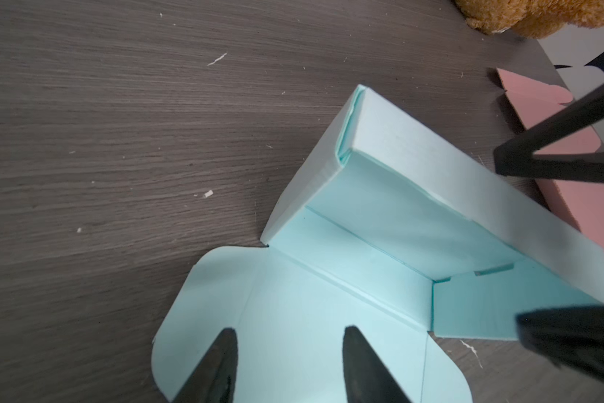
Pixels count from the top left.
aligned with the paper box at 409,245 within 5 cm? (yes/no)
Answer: no
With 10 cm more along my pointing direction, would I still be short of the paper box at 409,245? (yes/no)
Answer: no
